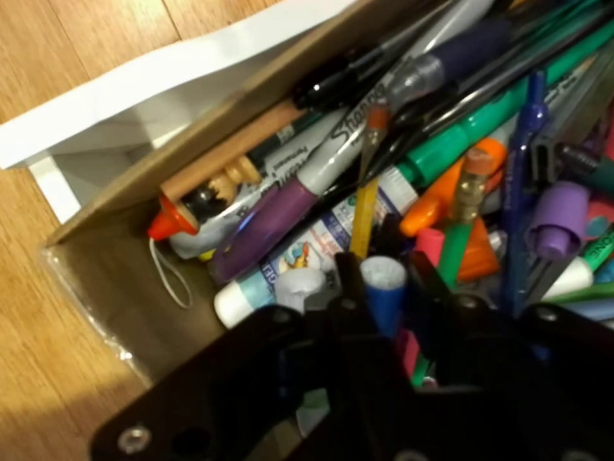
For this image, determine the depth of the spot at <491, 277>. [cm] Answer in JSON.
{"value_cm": 19.7}
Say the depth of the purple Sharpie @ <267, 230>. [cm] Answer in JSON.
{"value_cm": 17.3}
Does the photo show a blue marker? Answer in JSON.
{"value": true}
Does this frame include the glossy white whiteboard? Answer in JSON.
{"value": false}
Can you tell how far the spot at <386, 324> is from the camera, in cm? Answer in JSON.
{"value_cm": 15.6}
